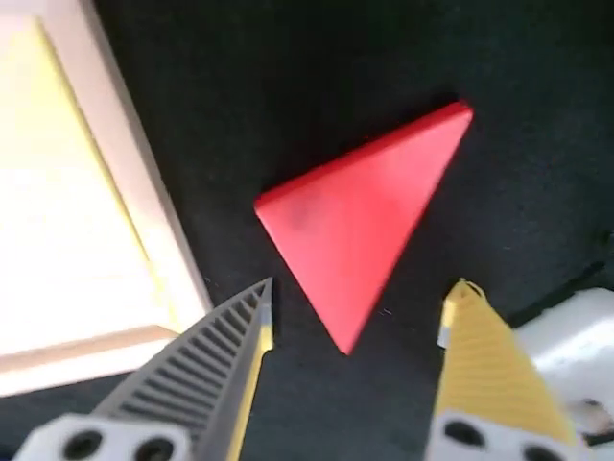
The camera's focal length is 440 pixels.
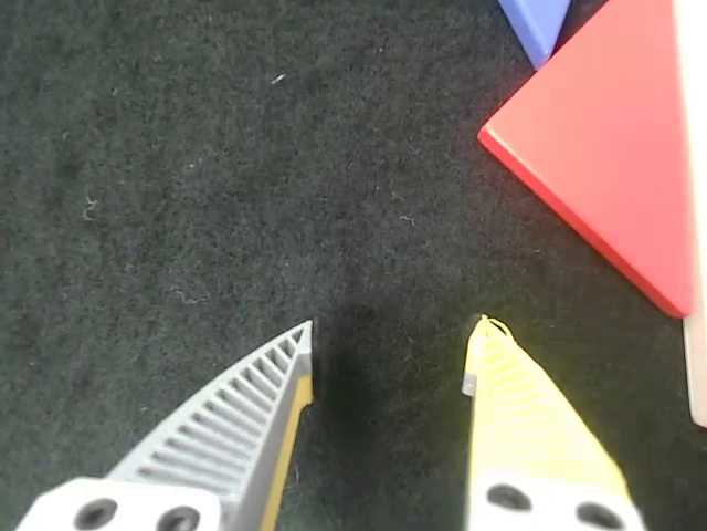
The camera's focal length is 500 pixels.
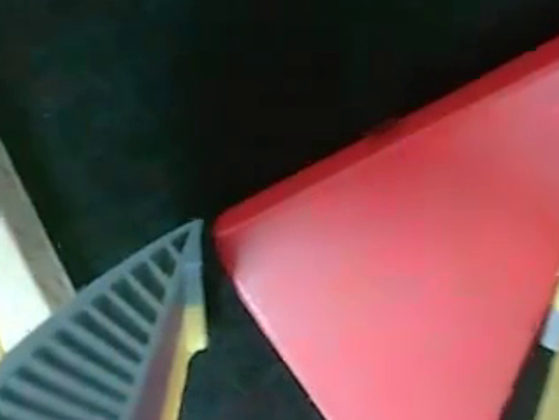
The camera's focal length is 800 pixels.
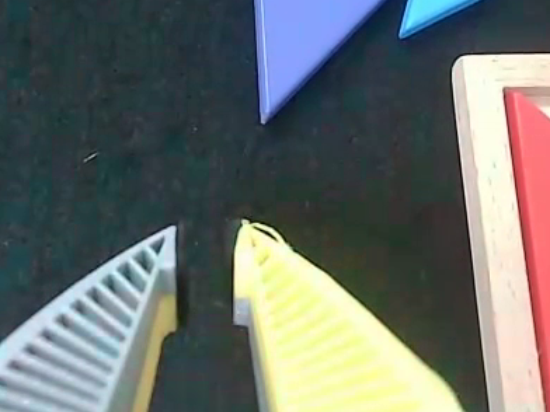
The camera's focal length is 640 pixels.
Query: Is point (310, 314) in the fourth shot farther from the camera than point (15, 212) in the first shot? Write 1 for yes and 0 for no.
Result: 0
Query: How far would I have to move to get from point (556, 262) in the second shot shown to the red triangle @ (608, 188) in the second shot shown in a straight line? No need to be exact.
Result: 2 centimetres
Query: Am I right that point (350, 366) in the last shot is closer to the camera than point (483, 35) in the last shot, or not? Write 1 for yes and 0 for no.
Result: 1
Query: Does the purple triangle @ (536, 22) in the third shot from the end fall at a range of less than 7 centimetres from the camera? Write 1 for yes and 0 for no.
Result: 0
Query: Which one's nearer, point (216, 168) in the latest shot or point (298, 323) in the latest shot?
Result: point (298, 323) in the latest shot
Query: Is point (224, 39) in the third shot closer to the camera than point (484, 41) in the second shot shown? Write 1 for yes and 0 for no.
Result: 1
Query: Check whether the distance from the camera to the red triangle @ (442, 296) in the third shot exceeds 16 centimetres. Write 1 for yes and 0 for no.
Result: 0
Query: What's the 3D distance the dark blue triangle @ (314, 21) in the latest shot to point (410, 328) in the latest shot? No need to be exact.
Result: 9 centimetres
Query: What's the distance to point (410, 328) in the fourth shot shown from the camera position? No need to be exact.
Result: 17 centimetres
